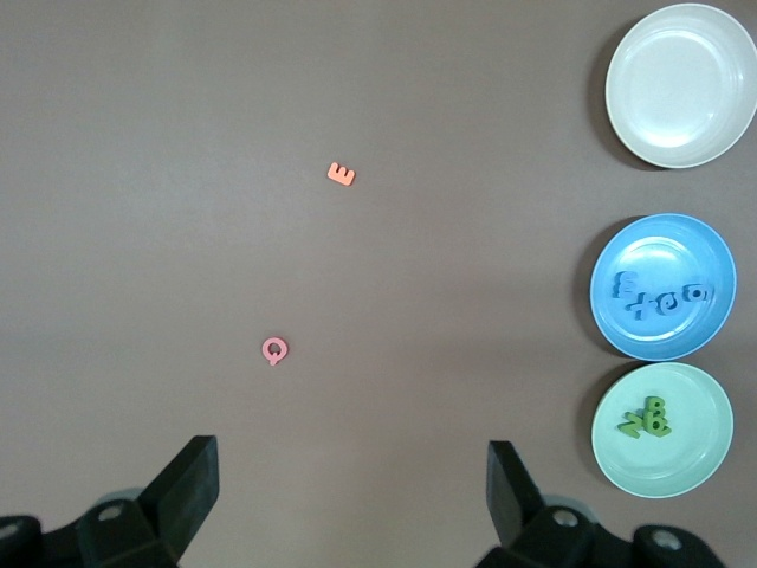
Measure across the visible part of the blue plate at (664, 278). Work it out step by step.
Real size: about 19.5 cm
Edge pixels: (663, 214), (663, 360)
Size in pixels = 360 - 214 = 146 px
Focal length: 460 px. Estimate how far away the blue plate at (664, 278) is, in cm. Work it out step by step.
Depth = focal length * real size / size in pixels = 460 * 19.5 / 146 = 61.4 cm
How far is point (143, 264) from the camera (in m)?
0.611
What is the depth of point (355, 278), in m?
0.619
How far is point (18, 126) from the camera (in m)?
0.587
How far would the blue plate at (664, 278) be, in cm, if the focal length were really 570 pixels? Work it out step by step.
Depth = focal length * real size / size in pixels = 570 * 19.5 / 146 = 76.1 cm
